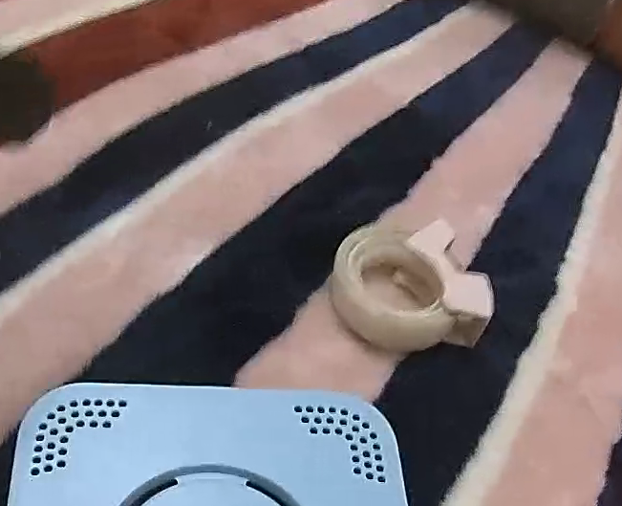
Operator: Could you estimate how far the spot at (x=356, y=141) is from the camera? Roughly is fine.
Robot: around 0.25 metres
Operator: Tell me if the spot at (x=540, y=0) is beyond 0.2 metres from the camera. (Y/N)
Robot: Y
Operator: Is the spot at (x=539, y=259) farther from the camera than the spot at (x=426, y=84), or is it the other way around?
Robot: the spot at (x=426, y=84)
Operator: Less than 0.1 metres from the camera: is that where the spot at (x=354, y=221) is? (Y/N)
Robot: N
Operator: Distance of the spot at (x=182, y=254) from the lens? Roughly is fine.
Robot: around 0.18 metres
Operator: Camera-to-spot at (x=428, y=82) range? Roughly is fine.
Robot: around 0.32 metres
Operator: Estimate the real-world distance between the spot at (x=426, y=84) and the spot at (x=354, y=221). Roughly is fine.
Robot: around 0.15 metres
